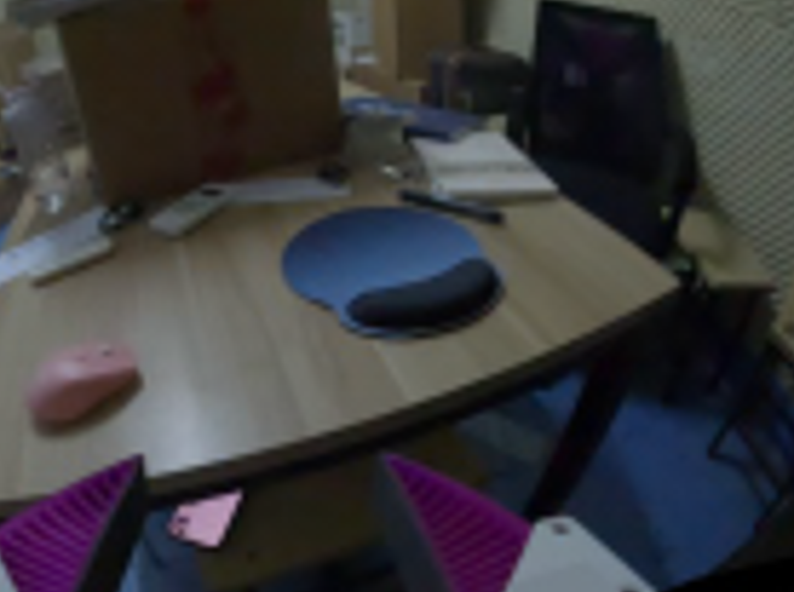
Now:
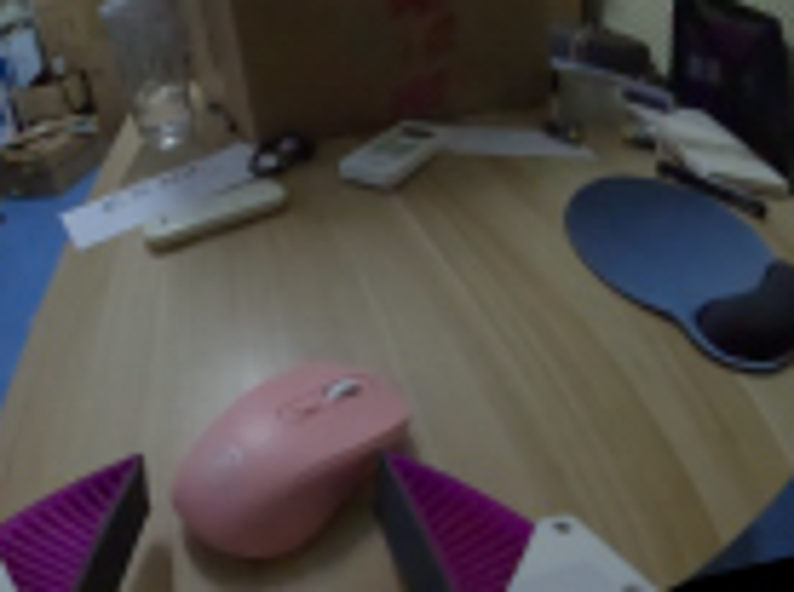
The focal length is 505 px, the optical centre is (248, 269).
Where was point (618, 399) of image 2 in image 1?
[261, 354]
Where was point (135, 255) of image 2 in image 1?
[23, 290]
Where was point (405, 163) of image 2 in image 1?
[192, 218]
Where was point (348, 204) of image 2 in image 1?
[150, 248]
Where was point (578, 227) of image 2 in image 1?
[295, 251]
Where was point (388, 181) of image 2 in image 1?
[177, 231]
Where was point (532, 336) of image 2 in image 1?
[222, 322]
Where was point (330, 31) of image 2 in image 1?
[150, 126]
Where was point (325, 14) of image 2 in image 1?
[145, 114]
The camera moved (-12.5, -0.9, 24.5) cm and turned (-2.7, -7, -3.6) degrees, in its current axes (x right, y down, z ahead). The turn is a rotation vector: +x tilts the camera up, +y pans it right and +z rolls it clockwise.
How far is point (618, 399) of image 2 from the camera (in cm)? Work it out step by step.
Same point in image 1: (261, 354)
Lens distortion: too large to triangulate
Depth by eye ≈ 19.6 cm
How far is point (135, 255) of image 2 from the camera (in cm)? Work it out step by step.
Same point in image 1: (23, 290)
Lens distortion: too large to triangulate
Depth by eye ≈ 39.5 cm
